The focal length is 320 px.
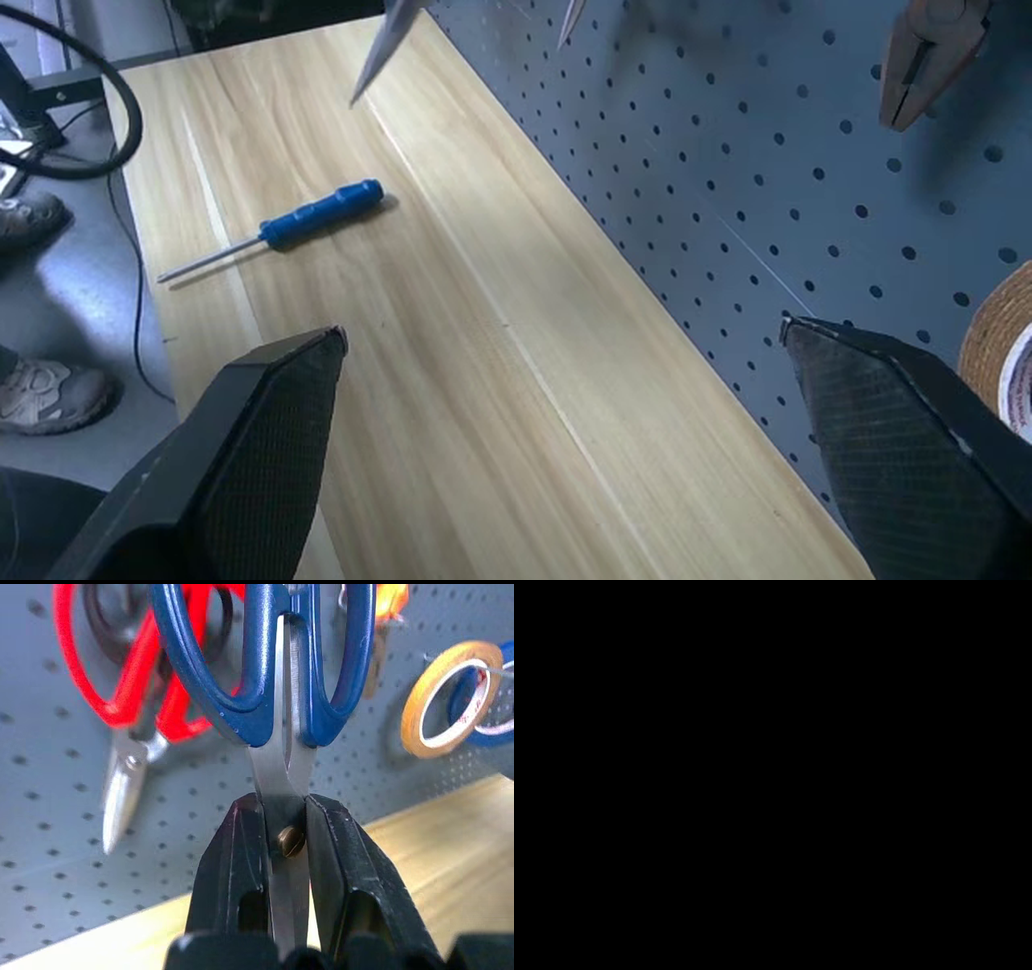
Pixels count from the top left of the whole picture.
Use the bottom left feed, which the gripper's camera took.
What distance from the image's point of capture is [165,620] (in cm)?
6.6

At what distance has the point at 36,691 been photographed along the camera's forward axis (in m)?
0.16

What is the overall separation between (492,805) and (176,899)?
1.520 feet

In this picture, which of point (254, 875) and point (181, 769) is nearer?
point (254, 875)

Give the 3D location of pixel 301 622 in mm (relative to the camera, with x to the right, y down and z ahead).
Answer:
(13, -47, 94)

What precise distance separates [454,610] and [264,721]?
0.924 ft

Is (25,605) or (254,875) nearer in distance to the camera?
(254,875)

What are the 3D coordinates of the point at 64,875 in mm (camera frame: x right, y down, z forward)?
(-141, 71, 230)

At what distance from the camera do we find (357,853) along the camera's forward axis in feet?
0.23

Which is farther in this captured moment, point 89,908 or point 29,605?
point 89,908

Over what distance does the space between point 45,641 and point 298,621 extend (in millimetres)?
124

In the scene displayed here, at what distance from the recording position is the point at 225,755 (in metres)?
0.24

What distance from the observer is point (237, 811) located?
86 millimetres

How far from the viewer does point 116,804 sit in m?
0.20

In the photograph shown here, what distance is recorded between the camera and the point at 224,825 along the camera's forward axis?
8.2cm

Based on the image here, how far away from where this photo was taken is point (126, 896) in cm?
27.2

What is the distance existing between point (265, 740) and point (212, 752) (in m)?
0.14
